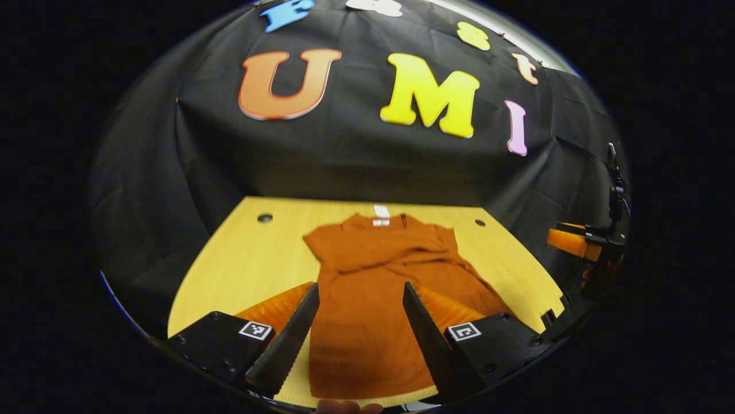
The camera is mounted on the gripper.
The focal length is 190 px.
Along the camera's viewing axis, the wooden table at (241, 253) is 382 millimetres out.
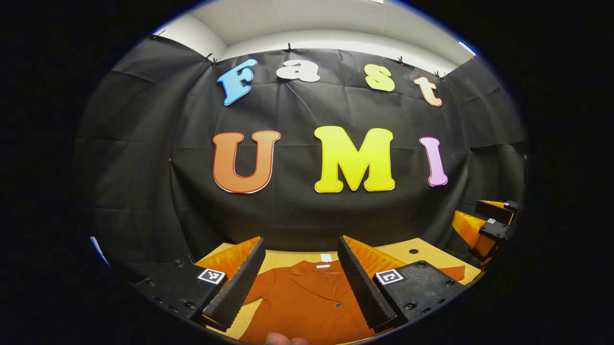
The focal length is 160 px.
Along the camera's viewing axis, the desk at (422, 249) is 520 millimetres out.
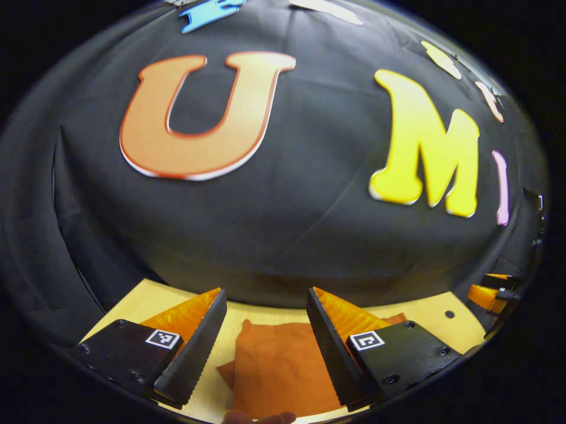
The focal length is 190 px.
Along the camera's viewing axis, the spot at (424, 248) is 331 millimetres out.
